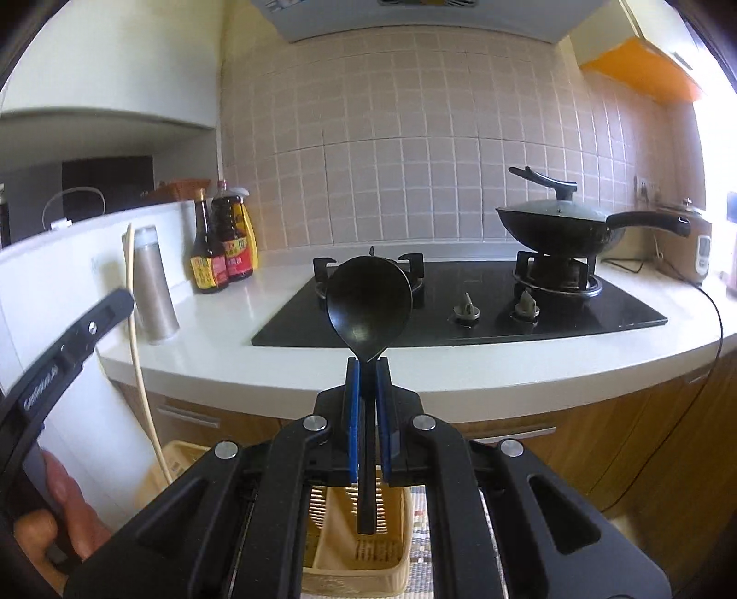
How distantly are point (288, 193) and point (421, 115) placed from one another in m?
0.458

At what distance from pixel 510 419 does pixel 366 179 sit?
2.296 ft

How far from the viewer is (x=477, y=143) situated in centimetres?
67.9

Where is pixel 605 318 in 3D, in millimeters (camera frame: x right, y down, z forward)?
(395, 30, 348)

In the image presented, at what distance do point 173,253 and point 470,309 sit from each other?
27.09 inches

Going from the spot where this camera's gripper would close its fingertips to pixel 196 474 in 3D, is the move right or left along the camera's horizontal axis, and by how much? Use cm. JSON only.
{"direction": "left", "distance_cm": 4.5}

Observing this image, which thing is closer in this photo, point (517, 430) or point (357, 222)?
point (517, 430)

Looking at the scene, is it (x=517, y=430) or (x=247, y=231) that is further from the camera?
(x=247, y=231)

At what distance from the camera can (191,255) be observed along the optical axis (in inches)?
24.51

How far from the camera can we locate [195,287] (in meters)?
0.670

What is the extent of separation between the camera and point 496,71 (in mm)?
578

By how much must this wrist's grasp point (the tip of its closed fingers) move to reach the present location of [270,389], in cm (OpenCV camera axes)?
(-11.1, 6.4, 16.6)

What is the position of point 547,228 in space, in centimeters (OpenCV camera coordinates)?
(32.2, -12.8, 42.5)

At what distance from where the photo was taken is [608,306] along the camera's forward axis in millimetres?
385

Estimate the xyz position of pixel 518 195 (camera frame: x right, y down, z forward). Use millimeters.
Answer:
(445, -309, 716)

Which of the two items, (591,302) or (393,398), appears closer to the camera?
(393,398)

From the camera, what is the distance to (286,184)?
2.576 feet

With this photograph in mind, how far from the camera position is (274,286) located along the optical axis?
653 mm

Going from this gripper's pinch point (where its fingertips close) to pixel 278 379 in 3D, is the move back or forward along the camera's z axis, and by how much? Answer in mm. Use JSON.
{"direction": "forward", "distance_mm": 178}

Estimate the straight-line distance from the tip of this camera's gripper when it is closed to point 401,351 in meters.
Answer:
0.221

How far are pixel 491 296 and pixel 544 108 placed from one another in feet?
2.221

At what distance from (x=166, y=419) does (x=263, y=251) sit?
612 mm

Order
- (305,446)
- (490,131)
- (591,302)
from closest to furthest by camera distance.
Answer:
(305,446) → (591,302) → (490,131)

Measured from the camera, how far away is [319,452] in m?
0.071

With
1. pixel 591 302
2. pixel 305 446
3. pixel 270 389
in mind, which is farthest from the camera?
pixel 591 302

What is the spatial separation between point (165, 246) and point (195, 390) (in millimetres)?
442

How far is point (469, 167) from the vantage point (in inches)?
27.91
